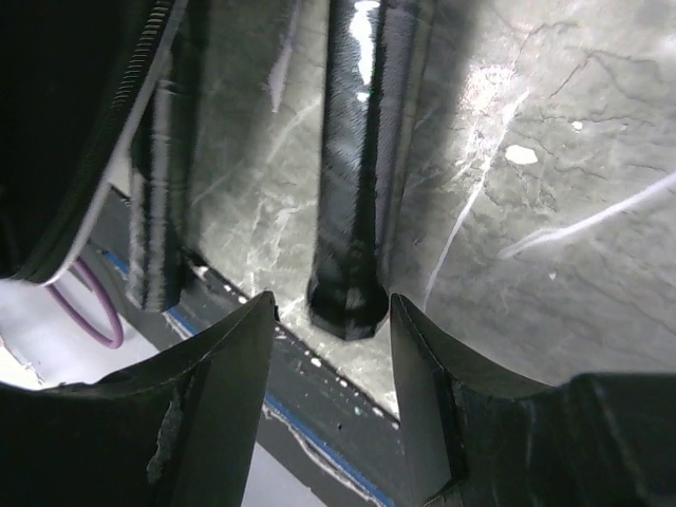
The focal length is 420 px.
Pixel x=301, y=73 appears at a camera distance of 5.6 in.
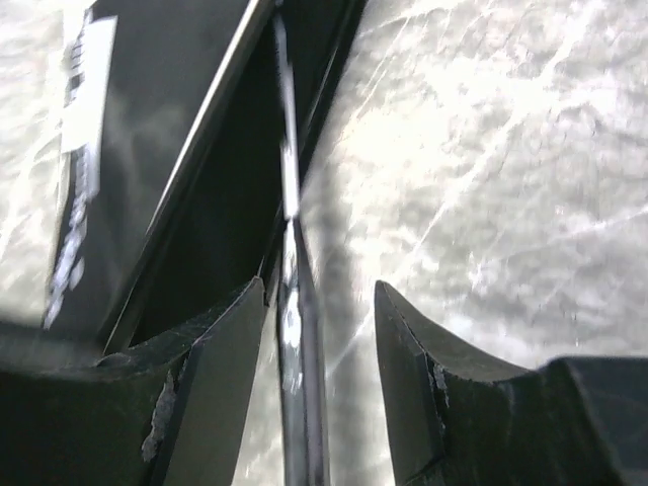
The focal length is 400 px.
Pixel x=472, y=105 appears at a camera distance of 8.6 in.
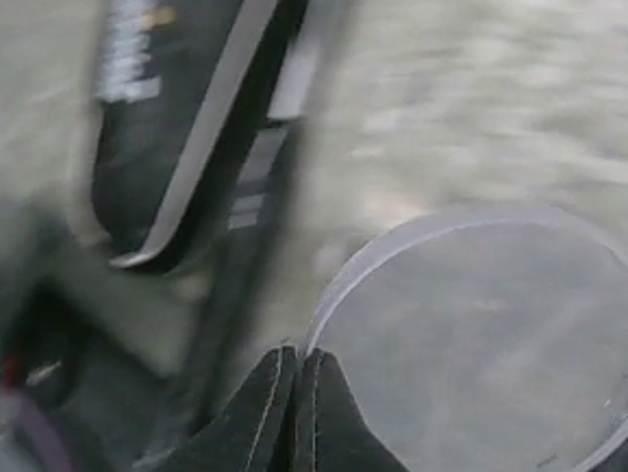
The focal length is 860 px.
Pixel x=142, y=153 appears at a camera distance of 18.1 in.
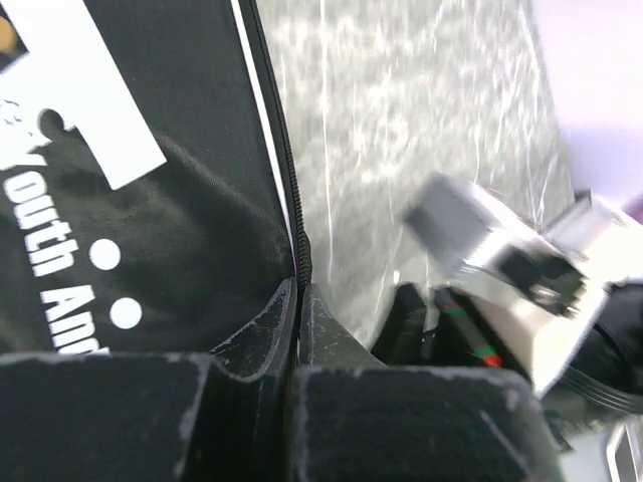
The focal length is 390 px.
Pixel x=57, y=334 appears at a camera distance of 6.9 in.
